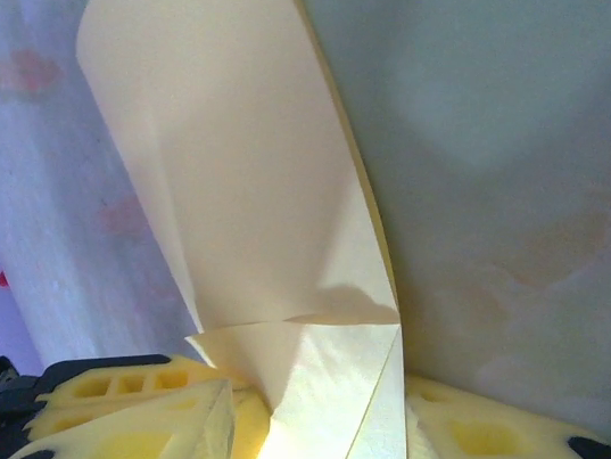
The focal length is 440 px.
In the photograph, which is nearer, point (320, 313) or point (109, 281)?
point (320, 313)

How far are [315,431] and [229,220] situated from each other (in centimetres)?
6.3

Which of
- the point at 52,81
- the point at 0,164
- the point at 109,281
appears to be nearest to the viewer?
the point at 52,81

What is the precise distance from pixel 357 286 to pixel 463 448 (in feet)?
0.114

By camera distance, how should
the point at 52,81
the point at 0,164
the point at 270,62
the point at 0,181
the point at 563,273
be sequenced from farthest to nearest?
1. the point at 0,181
2. the point at 0,164
3. the point at 52,81
4. the point at 270,62
5. the point at 563,273

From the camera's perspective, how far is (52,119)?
8.08 inches

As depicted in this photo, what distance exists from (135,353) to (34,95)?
5.50 inches

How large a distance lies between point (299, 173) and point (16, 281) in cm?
52.0

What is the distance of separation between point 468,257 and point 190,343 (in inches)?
4.62

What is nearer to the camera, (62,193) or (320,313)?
(320,313)

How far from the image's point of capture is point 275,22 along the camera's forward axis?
85mm

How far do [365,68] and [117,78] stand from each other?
0.332ft

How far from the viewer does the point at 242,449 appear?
0.125 m

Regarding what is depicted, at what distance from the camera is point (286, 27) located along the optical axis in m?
0.083

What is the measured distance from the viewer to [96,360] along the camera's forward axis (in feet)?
0.492

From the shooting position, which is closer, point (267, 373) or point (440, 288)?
point (440, 288)

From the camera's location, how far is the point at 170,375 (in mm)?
143

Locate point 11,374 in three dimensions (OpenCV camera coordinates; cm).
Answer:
(-11.2, 5.5, 16.7)

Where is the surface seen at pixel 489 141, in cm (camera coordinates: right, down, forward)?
(2.6, -1.3, 6.3)

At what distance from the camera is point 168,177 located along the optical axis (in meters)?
0.139

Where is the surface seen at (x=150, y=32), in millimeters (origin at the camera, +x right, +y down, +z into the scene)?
(-42, -54, 119)

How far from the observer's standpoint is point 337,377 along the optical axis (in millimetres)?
107

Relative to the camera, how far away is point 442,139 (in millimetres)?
69
